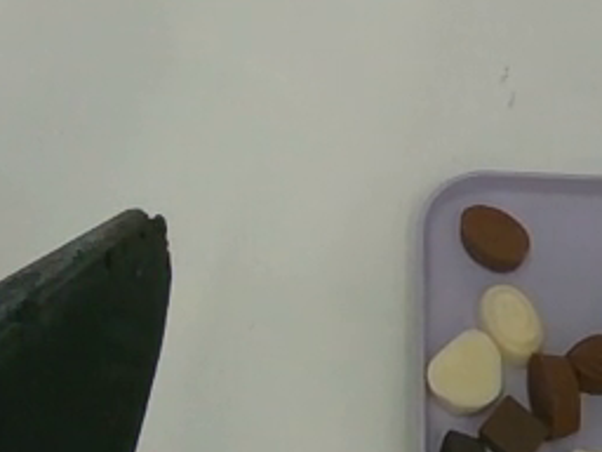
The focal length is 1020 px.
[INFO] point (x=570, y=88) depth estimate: 53.0 centimetres
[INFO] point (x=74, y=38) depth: 54.7 centimetres
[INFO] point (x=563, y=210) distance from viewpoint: 48.9 centimetres
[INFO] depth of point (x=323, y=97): 52.7 centimetres
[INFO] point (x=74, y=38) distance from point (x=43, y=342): 45.7 centimetres
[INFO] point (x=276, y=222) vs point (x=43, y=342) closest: Point (x=43, y=342)
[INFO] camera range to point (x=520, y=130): 51.5 centimetres
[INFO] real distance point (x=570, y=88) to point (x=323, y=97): 13.3 centimetres
